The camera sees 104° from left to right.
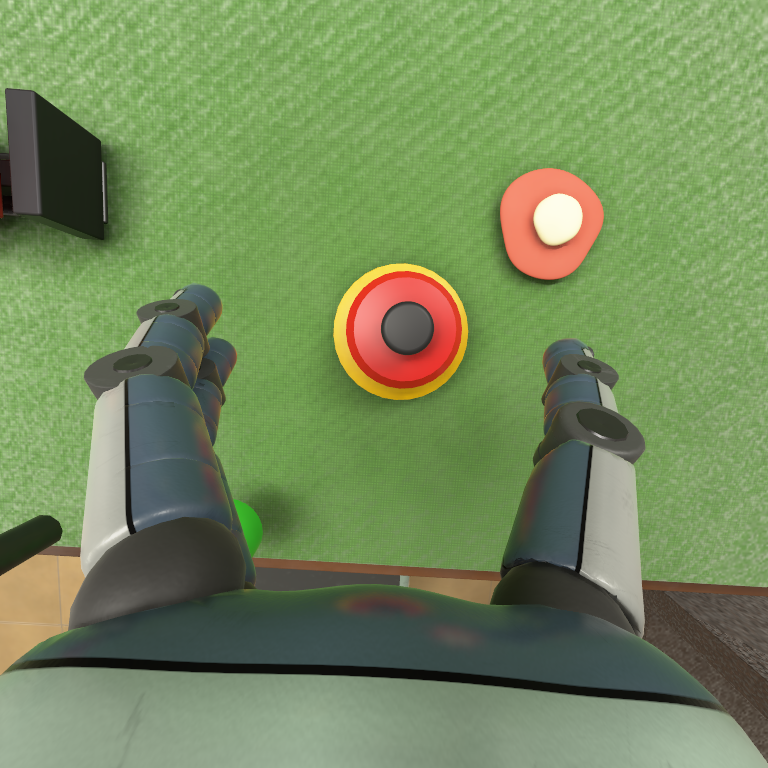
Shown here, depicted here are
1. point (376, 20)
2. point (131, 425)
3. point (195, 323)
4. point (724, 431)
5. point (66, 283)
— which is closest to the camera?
point (131, 425)

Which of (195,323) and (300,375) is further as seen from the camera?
(300,375)

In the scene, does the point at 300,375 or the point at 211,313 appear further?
the point at 300,375

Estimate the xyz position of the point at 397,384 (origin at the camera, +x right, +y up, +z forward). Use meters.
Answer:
(0.010, 0.000, 0.231)

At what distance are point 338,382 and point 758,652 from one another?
0.747 meters

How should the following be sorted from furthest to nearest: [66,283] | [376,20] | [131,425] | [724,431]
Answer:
[724,431] → [66,283] → [376,20] → [131,425]

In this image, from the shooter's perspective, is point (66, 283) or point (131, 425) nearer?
point (131, 425)

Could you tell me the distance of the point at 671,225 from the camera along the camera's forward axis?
0.265m

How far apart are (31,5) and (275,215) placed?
24.6cm

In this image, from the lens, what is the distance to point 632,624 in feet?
0.157

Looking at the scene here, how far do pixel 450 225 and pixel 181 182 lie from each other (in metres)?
0.234

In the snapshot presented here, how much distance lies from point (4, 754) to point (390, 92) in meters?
0.356

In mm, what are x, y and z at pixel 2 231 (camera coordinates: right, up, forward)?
(-330, 132, 259)

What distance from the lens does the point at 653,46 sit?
0.249 meters

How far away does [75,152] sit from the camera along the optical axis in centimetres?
22.9

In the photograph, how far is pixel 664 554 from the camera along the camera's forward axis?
0.991 ft

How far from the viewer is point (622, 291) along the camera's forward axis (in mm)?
271

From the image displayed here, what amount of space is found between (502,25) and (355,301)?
261mm

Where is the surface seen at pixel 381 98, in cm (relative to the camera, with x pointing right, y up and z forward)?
(-0.2, 23.9, 25.1)

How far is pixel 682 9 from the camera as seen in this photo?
0.246 m

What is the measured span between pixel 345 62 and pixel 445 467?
1.181 ft

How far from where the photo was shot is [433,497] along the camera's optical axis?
292 millimetres

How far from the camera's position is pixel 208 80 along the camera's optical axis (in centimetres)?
24.8
